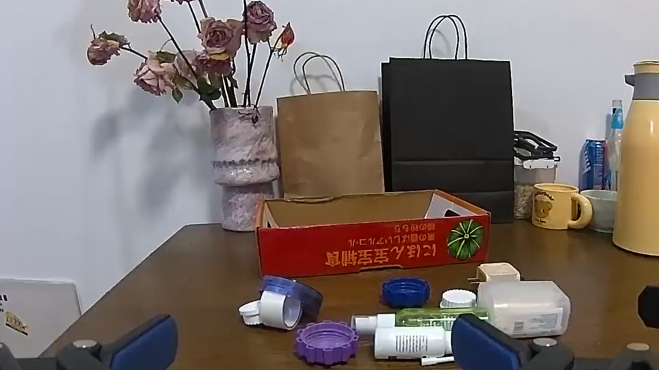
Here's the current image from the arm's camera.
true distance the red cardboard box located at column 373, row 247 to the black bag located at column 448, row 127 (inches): 13.8
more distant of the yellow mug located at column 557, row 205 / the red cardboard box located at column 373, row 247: yellow mug
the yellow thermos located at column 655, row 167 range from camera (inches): 20.1
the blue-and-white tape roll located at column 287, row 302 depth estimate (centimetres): 43.3
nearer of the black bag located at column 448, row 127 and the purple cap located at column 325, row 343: purple cap
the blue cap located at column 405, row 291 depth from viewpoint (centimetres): 47.5
